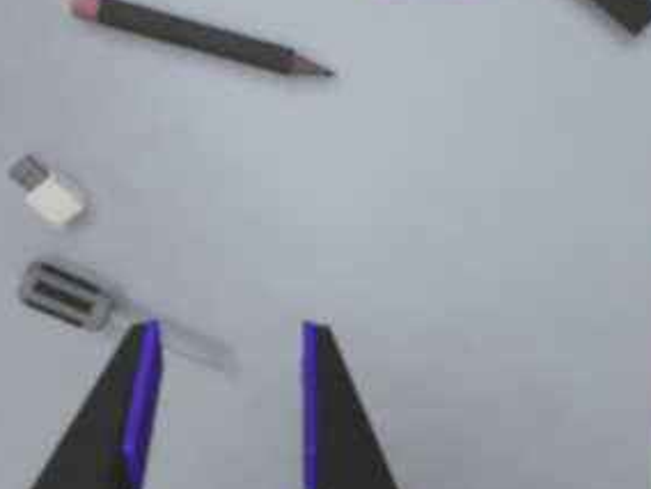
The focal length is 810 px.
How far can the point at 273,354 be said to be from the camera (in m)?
0.42

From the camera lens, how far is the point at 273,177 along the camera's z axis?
36.2 centimetres

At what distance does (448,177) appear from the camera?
1.208 feet

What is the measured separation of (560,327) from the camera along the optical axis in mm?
425

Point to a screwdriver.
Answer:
(92, 308)

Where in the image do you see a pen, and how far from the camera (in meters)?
[191, 35], 0.312 meters

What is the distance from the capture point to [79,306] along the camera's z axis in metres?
0.37

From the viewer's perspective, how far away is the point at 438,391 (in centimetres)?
44.8

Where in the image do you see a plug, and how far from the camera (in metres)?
(46, 191), 0.347 metres

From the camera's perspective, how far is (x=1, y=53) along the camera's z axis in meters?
0.32

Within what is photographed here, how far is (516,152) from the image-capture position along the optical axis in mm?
363
